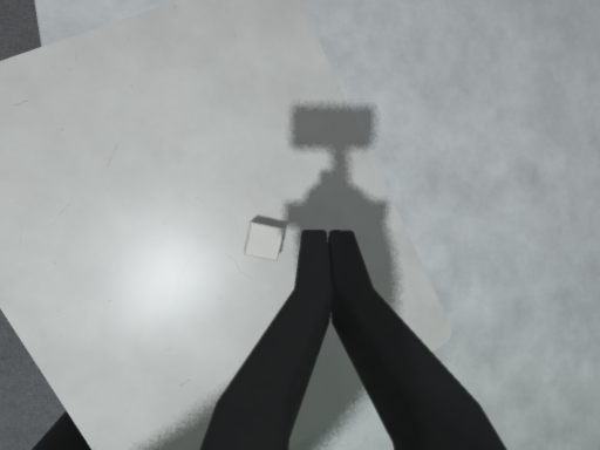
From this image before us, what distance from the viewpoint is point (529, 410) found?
1.344ft

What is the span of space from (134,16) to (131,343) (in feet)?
1.064

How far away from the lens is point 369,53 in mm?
354

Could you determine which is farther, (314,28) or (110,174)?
(314,28)

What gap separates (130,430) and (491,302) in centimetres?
44.1

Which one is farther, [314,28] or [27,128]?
[314,28]

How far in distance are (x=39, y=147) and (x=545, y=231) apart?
598 millimetres

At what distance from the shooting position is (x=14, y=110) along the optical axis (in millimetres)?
279

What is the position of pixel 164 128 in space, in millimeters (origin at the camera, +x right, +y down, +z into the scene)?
(-137, -98, 306)

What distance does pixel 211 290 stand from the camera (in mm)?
318

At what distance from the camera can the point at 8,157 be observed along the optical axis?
27.8 centimetres

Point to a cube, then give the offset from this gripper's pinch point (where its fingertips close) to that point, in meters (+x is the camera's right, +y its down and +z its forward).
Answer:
[263, 241], offset (-0.046, 0.008, 0.185)

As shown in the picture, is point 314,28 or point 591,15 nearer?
point 314,28

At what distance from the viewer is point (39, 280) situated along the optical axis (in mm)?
284

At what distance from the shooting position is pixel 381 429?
36.3 cm

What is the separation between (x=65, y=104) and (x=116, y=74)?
0.056m

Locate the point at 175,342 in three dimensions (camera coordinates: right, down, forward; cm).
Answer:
(-12.8, 12.1, 31.1)

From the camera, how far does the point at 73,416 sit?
29.2 centimetres
